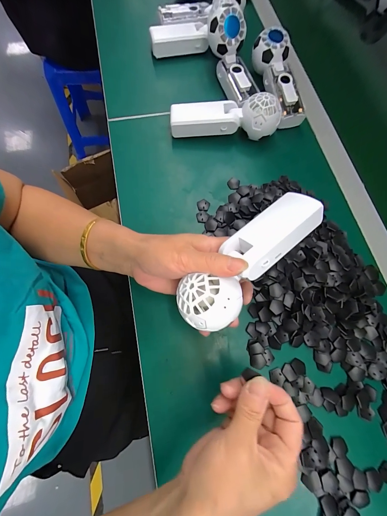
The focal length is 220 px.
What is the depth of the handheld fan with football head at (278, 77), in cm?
36.9
